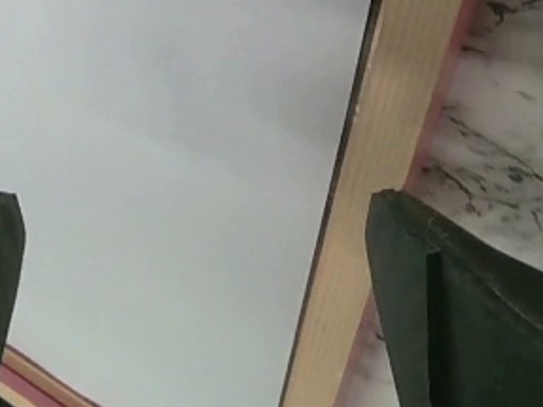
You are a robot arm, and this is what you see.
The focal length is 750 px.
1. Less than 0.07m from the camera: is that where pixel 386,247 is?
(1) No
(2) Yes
1
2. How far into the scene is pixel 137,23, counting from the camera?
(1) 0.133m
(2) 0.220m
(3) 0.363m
2
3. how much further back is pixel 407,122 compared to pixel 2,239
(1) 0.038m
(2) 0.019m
1
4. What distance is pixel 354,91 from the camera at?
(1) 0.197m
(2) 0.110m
1
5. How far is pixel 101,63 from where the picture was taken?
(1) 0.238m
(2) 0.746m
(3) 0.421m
1
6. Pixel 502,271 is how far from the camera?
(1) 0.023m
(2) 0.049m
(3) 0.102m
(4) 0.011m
3
